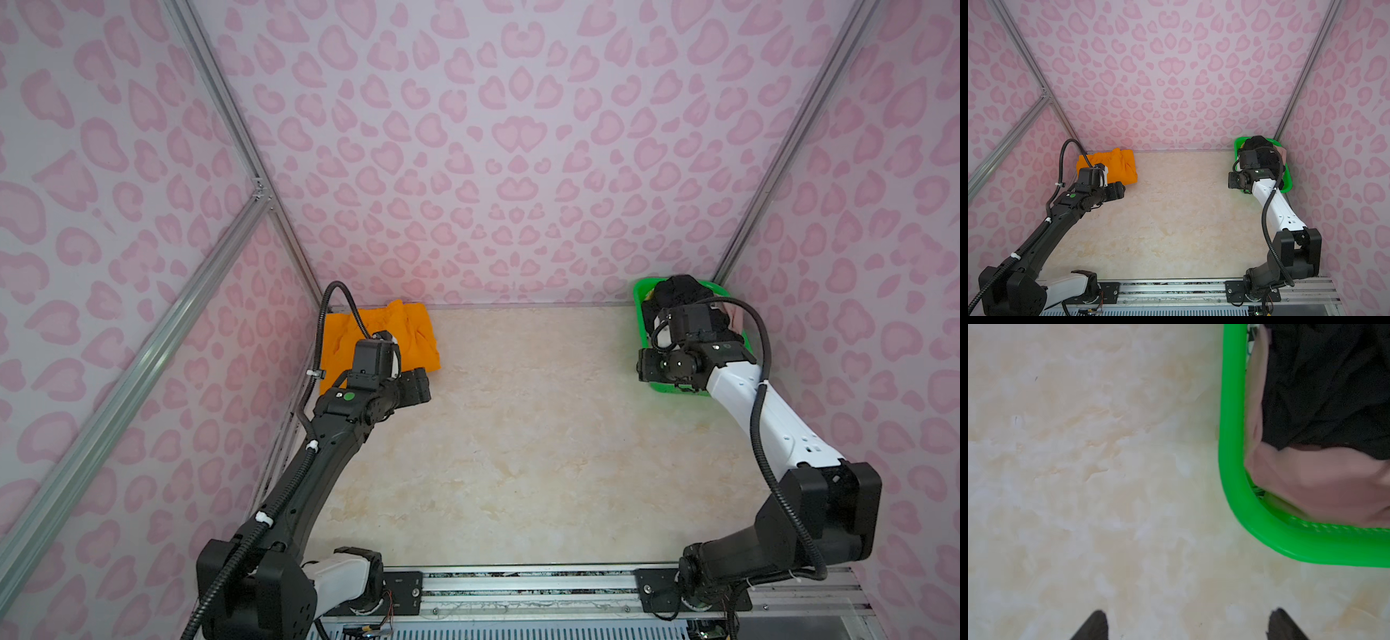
What offset, measured in the gripper's frame, separates the fingertips from the green basket @ [1231, 402] in cm? Right: 3.3 cm, up: 4.8 cm, forward: 11.6 cm.
